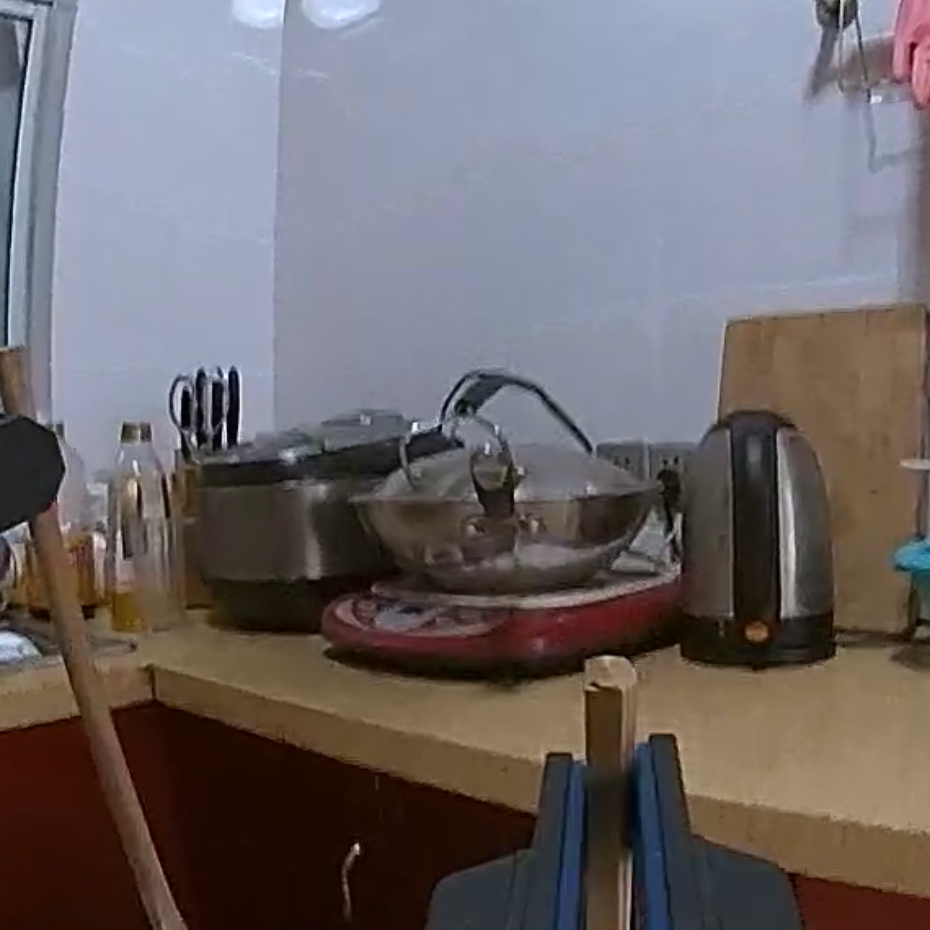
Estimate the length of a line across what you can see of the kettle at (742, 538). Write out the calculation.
Physical span: about 14.1 cm
Endpoints: (679, 538), (832, 538)
Span in pixels = 832 - 679 = 153 px
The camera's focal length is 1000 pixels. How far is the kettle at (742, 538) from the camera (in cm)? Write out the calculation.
Depth = focal length * physical span / span in pixels = 1000 * 14.1 / 153 = 92.2 cm
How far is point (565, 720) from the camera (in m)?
0.748
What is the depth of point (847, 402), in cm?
106.4
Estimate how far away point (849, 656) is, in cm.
92.7
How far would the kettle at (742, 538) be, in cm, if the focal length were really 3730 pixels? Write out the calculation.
Depth = focal length * physical span / span in pixels = 3730 * 14.1 / 153 = 343.7 cm
